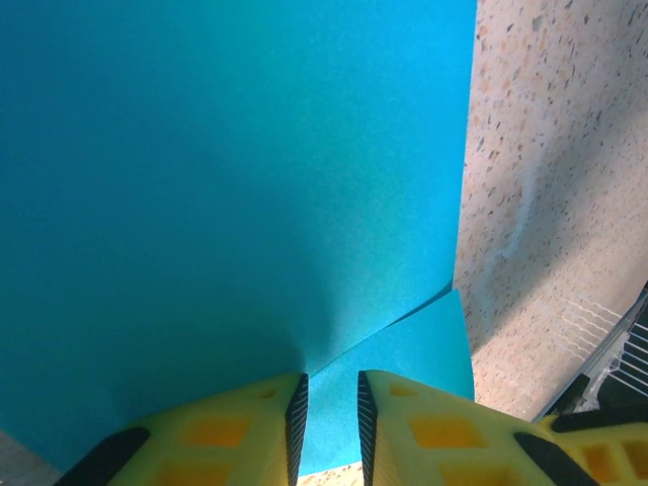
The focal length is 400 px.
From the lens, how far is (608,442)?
0.117m

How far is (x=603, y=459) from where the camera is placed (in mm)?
116

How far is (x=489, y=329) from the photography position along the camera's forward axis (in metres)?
0.167

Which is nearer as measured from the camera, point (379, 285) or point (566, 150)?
point (379, 285)

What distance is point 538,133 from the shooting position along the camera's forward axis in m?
0.118

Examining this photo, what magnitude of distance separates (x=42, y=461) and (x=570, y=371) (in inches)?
17.69

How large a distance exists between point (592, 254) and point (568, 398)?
27.0 cm

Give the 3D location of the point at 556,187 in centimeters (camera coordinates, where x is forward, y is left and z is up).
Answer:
(14.7, -8.7, 2.1)

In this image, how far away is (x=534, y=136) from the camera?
117 millimetres

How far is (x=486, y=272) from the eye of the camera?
0.454ft

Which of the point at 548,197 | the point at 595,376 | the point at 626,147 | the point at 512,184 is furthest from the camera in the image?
the point at 595,376

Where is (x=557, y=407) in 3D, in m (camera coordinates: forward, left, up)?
(0.416, -0.249, -0.176)

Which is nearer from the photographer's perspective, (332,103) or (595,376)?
(332,103)

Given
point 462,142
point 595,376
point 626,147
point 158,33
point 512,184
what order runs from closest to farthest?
1. point 158,33
2. point 462,142
3. point 512,184
4. point 626,147
5. point 595,376

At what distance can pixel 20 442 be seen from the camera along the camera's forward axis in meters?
0.055

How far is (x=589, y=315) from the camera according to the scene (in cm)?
31.9

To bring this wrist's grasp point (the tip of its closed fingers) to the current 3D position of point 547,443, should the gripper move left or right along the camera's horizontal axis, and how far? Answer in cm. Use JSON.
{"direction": "right", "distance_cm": 3.2}

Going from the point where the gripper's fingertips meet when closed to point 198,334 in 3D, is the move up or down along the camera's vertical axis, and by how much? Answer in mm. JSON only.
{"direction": "up", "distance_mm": 18}

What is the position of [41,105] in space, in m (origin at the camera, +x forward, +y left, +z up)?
(0.041, 0.030, 0.015)

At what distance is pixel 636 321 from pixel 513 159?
0.637 m

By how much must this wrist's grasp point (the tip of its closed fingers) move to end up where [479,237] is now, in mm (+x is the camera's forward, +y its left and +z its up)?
(29, -47, 36)

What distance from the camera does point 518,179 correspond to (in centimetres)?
12.3

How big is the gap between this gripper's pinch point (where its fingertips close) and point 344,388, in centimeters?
1.0

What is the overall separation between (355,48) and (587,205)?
0.169 m

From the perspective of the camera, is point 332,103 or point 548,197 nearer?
point 332,103

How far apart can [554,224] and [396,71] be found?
12.8 centimetres

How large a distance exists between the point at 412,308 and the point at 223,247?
0.207 ft
